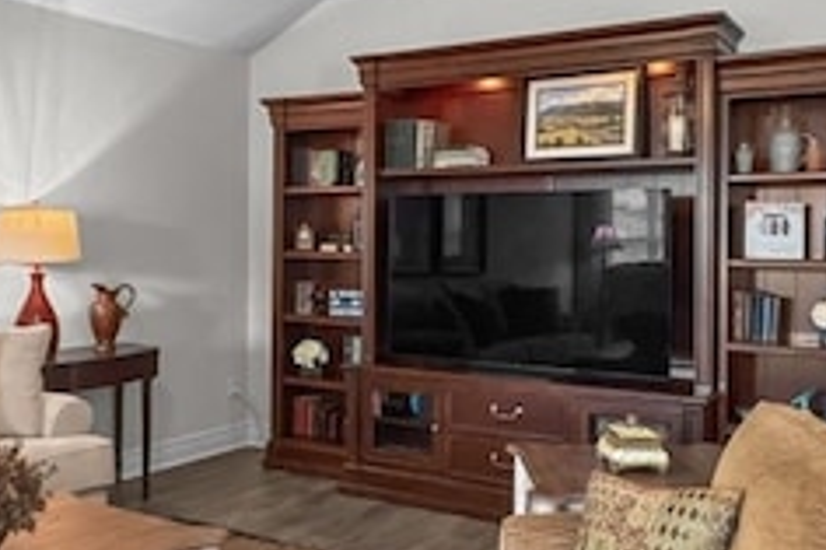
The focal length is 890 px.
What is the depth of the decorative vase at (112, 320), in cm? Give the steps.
Edge pixels: (111, 283), (111, 350)
True span: about 33.3 cm
Span in pixels = 350 - 283 = 67 px
Distance = focal length * true span / span in pixels = 890 * 33.3 / 67 = 442.3 cm
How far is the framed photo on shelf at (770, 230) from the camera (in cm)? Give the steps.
Edge pixels: (742, 230), (807, 230)
True span: about 28.7 cm
Span in pixels = 807 - 742 = 65 px
Distance = focal length * true span / span in pixels = 890 * 28.7 / 65 = 393.0 cm
